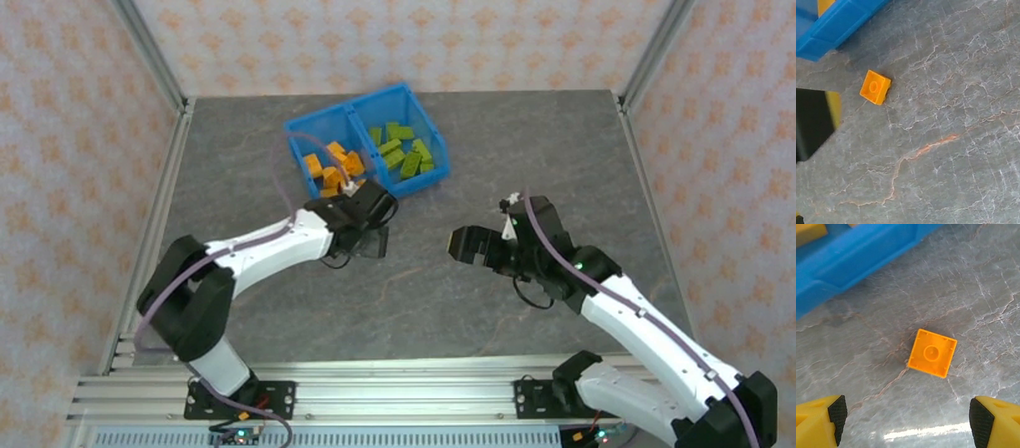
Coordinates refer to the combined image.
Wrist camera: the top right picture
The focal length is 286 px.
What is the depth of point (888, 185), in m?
0.316
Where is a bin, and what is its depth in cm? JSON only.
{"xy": [817, 32], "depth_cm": 32.8}
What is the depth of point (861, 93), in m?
0.332
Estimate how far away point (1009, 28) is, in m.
0.255
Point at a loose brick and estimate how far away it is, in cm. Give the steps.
Location: (875, 86)
Opposite edges: (870, 101), (880, 75)
Span in the image = sqrt((880 - 870)**2 + (101 - 75)**2) = 28 px
True span ~ 3.3 cm
Distance = focal length * true span / span in the image = 286 * 3.3 / 28 = 33.7 cm
